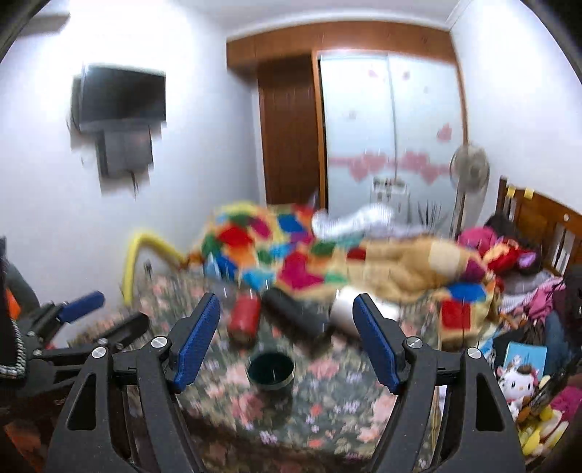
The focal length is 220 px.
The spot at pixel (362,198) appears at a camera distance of 2.14 m.
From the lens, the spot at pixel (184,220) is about 1.78 m away.
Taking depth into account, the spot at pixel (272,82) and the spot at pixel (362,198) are 1.98 m apart.
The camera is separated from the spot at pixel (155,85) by 1.12 m.
